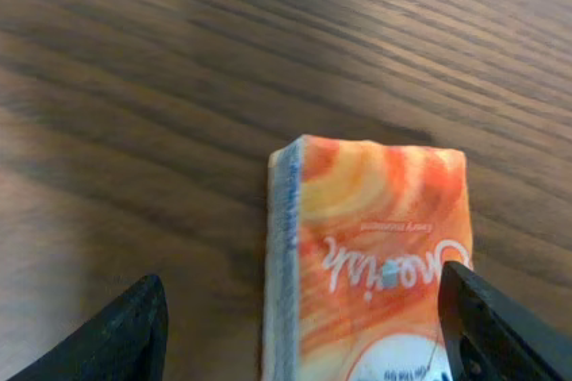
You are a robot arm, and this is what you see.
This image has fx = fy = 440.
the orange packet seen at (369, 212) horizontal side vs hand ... right
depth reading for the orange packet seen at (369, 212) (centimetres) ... 11.6
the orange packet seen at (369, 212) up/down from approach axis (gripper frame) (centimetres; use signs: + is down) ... -0.8
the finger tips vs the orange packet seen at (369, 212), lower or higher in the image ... lower
